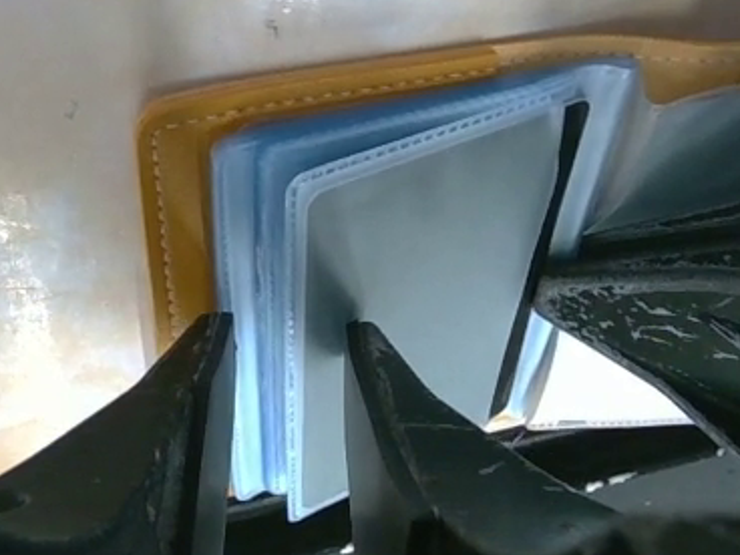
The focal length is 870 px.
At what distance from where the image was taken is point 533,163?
0.151m

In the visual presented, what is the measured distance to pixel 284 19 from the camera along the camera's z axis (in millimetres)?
121

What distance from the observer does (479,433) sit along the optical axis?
0.326 feet

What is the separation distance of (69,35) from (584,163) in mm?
90

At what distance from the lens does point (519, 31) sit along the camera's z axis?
13.9cm

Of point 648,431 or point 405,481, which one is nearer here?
point 405,481

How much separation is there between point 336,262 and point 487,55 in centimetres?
4.1

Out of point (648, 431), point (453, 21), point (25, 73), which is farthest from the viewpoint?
point (648, 431)

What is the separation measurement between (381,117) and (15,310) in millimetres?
68

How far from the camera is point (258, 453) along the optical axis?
171mm

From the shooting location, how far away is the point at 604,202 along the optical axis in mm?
162

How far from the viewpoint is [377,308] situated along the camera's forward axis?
0.156m

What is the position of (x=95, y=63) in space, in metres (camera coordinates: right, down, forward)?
(-0.038, -0.029, 0.115)

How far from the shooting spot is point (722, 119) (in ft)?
0.494

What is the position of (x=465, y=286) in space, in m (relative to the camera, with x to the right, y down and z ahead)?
(0.017, 0.001, 0.164)

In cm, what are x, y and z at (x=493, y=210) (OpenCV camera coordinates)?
(2.1, -1.2, 15.5)

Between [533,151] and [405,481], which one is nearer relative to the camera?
[405,481]

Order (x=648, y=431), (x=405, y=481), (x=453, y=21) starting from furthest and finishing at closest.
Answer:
(x=648, y=431) → (x=453, y=21) → (x=405, y=481)

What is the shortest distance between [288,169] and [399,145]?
18 mm

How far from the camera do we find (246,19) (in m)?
0.119

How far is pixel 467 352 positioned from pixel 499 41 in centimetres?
6.6

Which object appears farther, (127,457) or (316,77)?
(316,77)

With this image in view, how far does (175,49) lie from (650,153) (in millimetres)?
84
